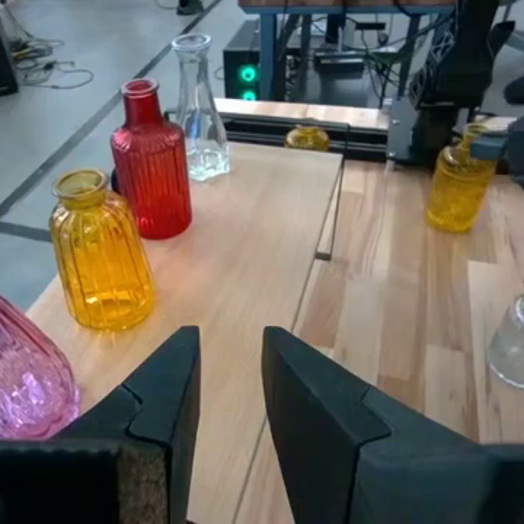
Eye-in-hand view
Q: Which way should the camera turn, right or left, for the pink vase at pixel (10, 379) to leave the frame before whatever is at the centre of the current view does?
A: right
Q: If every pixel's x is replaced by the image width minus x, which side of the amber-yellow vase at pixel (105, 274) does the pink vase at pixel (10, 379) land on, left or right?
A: right
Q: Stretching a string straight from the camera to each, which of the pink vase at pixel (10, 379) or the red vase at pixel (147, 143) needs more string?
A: the red vase
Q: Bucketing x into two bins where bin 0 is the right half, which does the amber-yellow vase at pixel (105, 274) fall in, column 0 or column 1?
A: column 1
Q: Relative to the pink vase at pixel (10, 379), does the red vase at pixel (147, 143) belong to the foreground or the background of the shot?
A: the background
